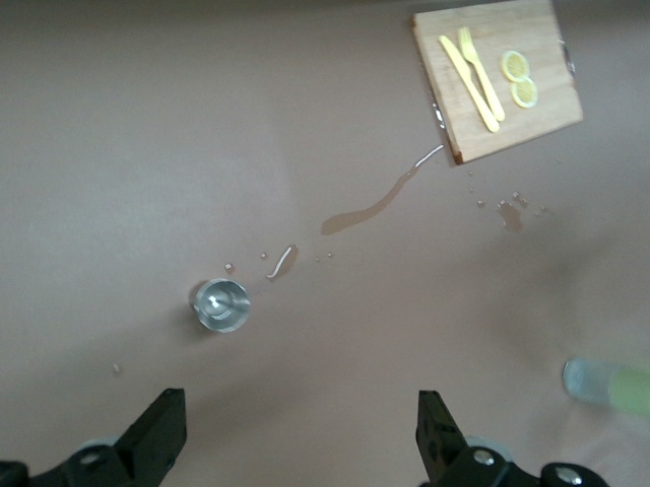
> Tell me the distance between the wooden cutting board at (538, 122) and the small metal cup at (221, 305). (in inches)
24.4
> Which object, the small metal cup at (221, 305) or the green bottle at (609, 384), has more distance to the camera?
green bottle
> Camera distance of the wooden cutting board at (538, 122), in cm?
68.9
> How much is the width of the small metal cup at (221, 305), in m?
0.060
